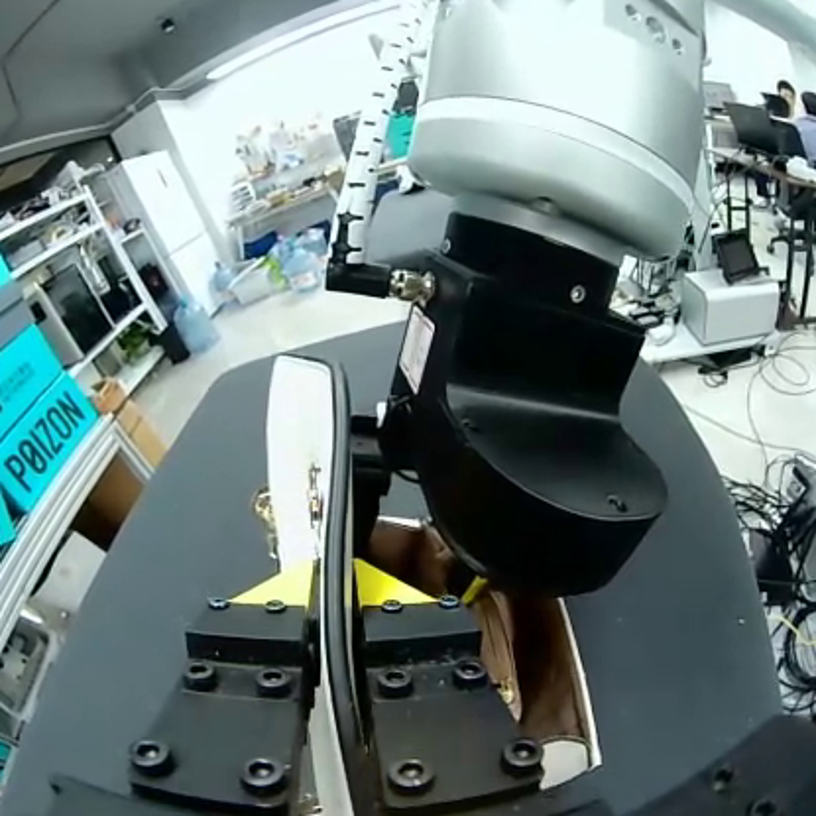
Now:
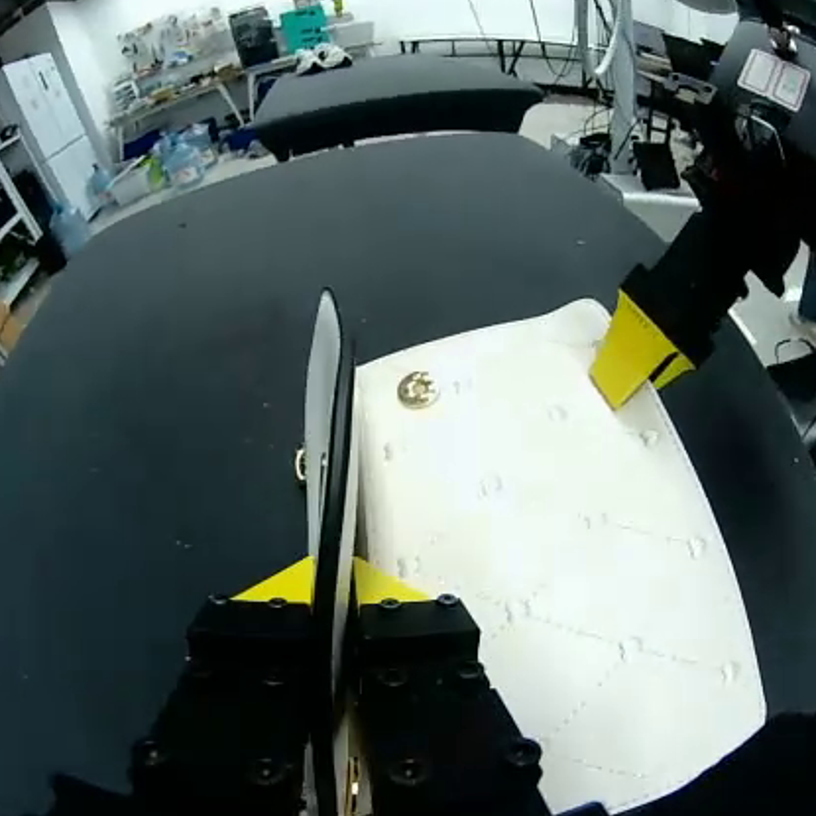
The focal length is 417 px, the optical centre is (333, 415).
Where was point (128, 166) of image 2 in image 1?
[249, 266]
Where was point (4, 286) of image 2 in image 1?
[129, 369]
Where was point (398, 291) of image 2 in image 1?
hidden
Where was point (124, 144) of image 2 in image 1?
[244, 244]
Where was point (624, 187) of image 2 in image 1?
[707, 287]
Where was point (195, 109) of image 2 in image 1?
[310, 211]
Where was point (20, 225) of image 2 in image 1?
[145, 315]
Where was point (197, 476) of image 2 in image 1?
hidden
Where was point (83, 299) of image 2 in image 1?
[218, 442]
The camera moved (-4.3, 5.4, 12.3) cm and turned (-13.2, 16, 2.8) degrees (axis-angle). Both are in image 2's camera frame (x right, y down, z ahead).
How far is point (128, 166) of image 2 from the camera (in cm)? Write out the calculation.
Same point in image 1: (249, 266)
Lens distortion: too large to triangulate
Estimated depth ≈ 321.4 cm
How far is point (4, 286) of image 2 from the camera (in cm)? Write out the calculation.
Same point in image 1: (129, 369)
Lens distortion: too large to triangulate
Estimated depth ≈ 264.1 cm
